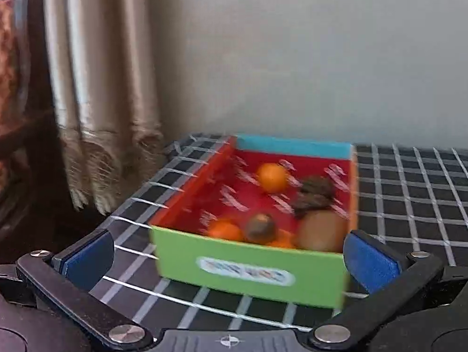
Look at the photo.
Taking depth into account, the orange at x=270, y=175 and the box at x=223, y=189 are 6.8 centimetres apart.
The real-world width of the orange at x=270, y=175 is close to 4.0 centimetres.
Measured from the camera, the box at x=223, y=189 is 46.4 centimetres away.
